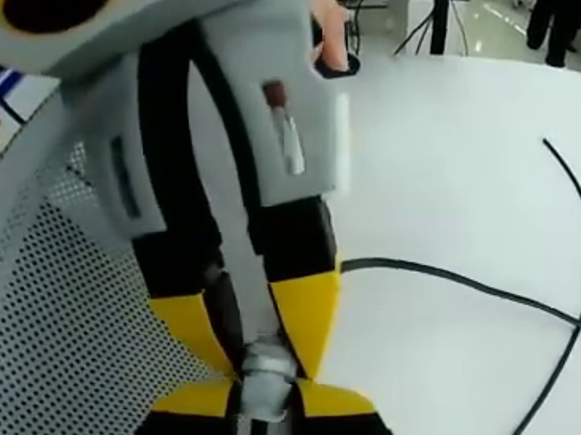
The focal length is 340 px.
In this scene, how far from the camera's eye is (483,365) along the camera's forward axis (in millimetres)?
232

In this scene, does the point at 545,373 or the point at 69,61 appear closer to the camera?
the point at 69,61

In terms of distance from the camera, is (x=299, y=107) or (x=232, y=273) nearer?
(x=299, y=107)

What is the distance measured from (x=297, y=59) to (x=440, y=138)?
0.38 metres

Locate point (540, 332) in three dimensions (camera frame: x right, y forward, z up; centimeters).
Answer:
(23.9, 23.8, -10.3)

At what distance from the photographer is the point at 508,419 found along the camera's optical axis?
199 millimetres

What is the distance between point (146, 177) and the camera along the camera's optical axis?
91mm

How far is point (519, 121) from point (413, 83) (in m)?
0.18

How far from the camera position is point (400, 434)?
209mm

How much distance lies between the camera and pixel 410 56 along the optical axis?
53.7 centimetres

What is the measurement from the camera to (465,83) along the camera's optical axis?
47.7cm

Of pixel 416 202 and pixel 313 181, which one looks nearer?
pixel 313 181

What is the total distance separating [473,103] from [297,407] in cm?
50.3

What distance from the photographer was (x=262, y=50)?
78mm

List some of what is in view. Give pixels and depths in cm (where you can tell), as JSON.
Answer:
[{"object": "gland", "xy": [264, 381], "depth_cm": 10.1}, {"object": "cable", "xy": [578, 323]}]

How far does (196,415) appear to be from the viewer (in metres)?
0.08

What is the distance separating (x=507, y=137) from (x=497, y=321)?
0.28 metres

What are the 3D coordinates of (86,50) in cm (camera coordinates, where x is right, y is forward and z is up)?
(-5.0, 6.4, 4.3)
